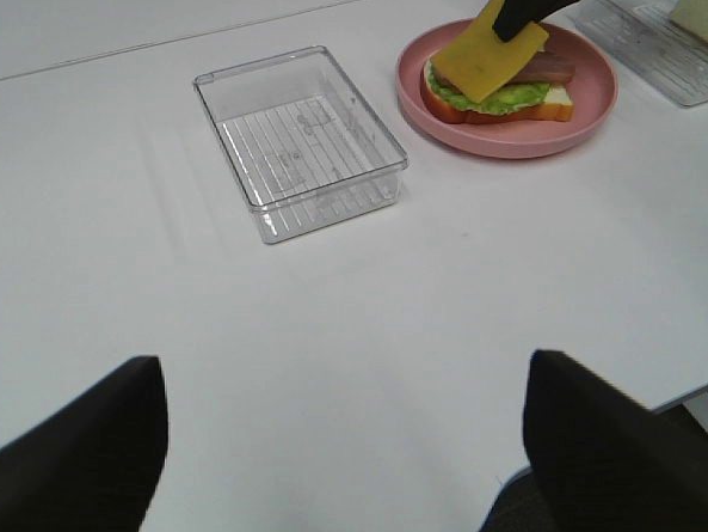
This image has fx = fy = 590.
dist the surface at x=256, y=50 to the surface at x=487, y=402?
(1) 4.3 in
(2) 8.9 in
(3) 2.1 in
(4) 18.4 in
(4)

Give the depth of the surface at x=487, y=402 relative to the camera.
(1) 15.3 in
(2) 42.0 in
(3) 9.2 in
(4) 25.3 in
(1)

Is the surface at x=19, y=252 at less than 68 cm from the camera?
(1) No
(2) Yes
(2)

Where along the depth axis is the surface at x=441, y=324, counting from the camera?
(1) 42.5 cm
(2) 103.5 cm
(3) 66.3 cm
(1)

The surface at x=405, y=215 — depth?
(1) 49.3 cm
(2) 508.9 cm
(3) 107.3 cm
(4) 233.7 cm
(1)

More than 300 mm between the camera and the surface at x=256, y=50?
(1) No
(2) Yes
(2)

